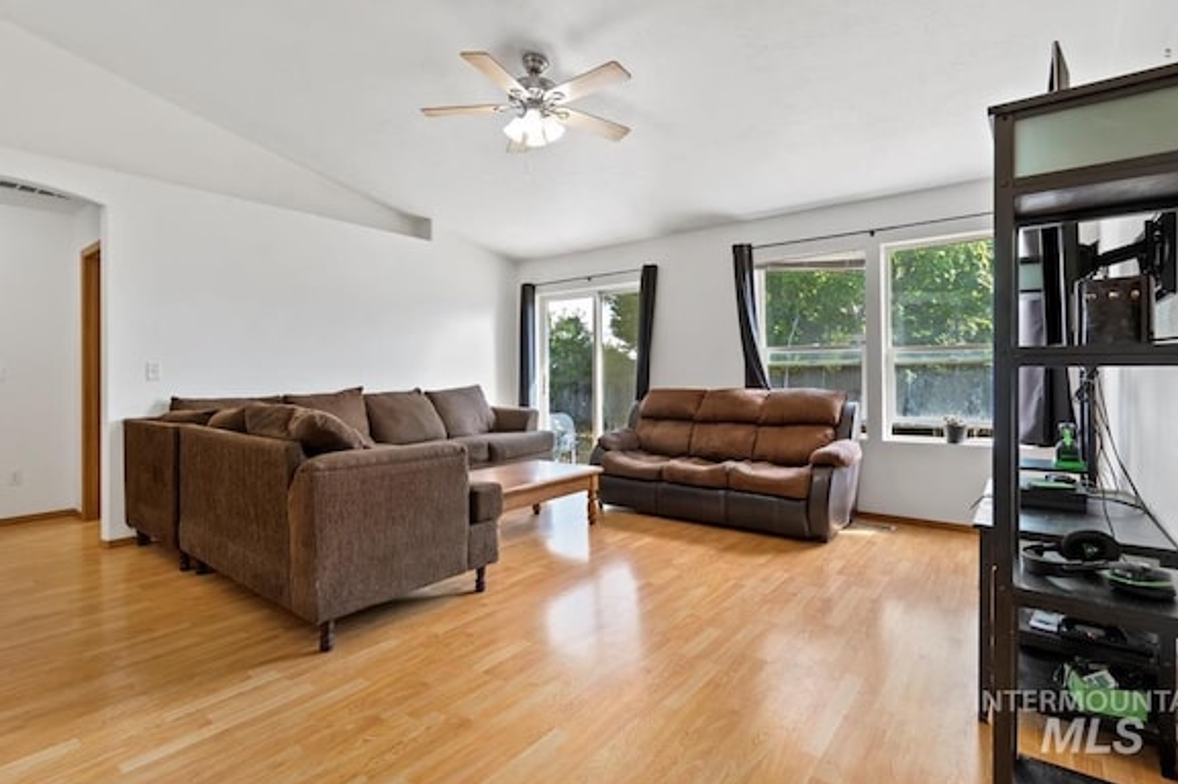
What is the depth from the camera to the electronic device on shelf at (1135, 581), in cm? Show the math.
Edge pixels: (1102, 573), (1176, 589)
Actual size parallel to the image plane ≈ 14.9 cm
Apparent size = √((1176 - 1102)² + (589 - 573)²) = 76 px
Focal length ≈ 580 px
Distance = focal length × actual size / apparent size = 580 × 14.9 / 76 = 113.7 cm
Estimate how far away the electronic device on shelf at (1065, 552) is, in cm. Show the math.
Edge pixels: (1022, 558), (1120, 547)
Actual size parallel to the image plane ≈ 22.0 cm
Apparent size = √((1120 - 1022)² + (558 - 547)²) = 99 px
Distance = focal length × actual size / apparent size = 580 × 22.0 / 99 = 128.9 cm
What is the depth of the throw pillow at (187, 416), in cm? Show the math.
Edge pixels: (161, 415), (210, 418)
Actual size parallel to the image plane ≈ 30.3 cm
Apparent size = √((210 - 161)² + (418 - 415)²) = 49 px
Distance = focal length × actual size / apparent size = 580 × 30.3 / 49 = 358.7 cm
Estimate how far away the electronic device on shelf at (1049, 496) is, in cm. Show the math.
Edge pixels: (1019, 492), (1088, 495)
Actual size parallel to the image plane ≈ 22.7 cm
Apparent size = √((1088 - 1019)² + (495 - 492)²) = 69 px
Distance = focal length × actual size / apparent size = 580 × 22.7 / 69 = 190.8 cm
